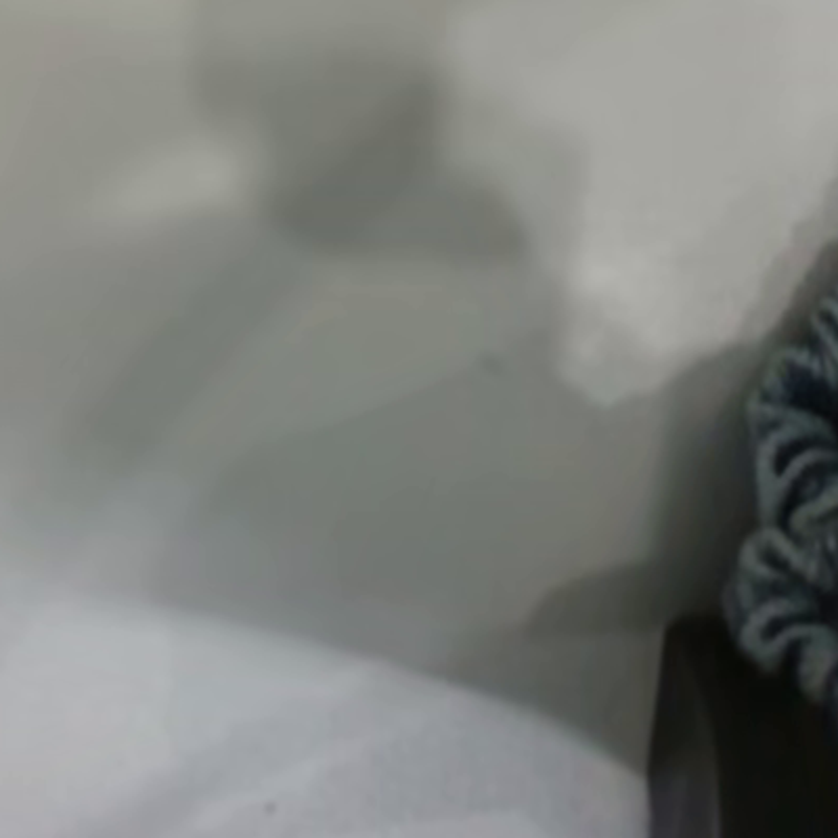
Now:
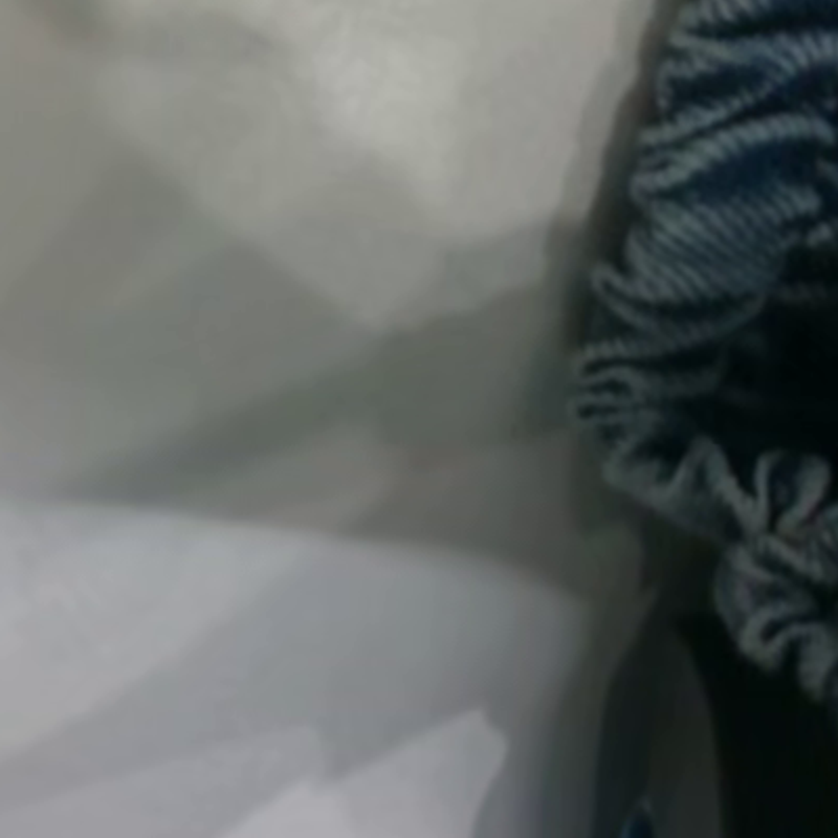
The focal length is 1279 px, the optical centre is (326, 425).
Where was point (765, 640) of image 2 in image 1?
on the gripper
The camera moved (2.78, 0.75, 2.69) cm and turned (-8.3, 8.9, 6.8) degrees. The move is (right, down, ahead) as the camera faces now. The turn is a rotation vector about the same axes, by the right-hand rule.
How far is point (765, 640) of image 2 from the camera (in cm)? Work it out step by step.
In image 1: it moves with the camera, so can't triangulate
Depth ≈ 12.1 cm
